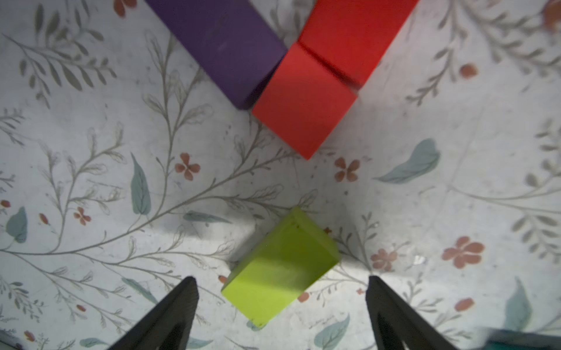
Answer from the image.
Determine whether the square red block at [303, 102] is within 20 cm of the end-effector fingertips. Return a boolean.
True
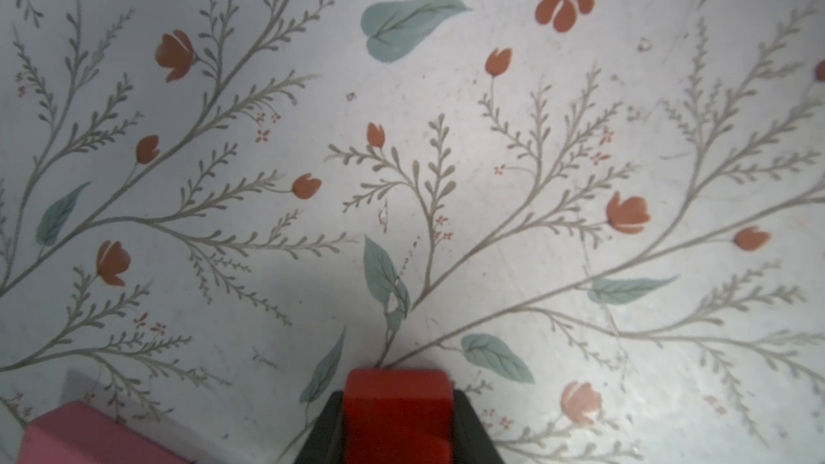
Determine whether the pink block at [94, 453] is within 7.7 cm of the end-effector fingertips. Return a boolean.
False
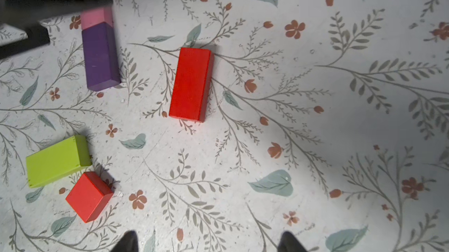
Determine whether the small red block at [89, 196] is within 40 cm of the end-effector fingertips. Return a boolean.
True
